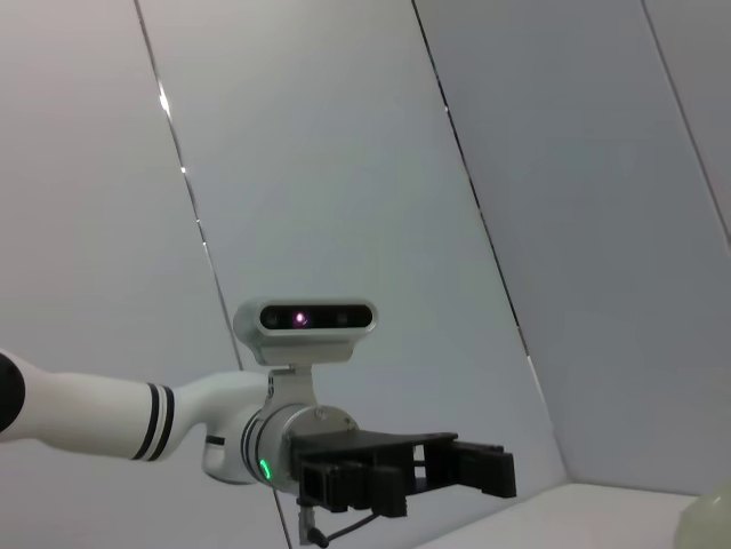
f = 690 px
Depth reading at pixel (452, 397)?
about 974mm
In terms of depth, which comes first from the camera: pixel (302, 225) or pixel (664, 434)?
pixel (664, 434)
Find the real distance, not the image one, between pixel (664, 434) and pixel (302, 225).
about 523mm
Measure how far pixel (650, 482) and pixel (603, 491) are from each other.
about 77mm
